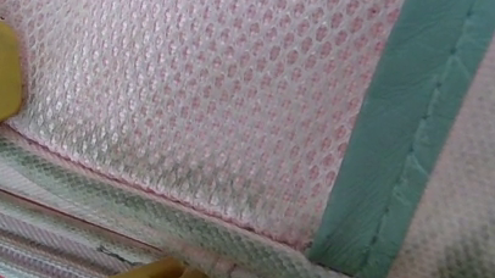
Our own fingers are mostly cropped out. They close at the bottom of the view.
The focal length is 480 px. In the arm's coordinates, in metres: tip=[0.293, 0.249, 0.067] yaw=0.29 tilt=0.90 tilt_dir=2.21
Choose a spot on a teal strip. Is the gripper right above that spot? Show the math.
Teal strip: pixel (445, 88)
Spot straight below the gripper: (264, 270)
Gap right in the image ≈ 0.039 m
Gap up in the image ≈ 0.021 m
Image right, in the arm's axes = (cos(yaw), sin(yaw)) = (cos(0.29), sin(0.29)) = (0.958, 0.286)
Image up, in the arm's axes = (-sin(yaw), cos(yaw)) = (-0.286, 0.958)
Move = gap right * image right + gap up * image up = 0.039 * (0.958, 0.286) + 0.021 * (-0.286, 0.958) = (0.031, 0.031) m
New position = tip + move = (0.293, 0.249) + (0.031, 0.031) = (0.324, 0.280) m
Distance to move = sqrt(0.031^2 + 0.031^2) = 0.044 m
Lined up (within 0.02 m)? 0.044 >= 0.02, so no
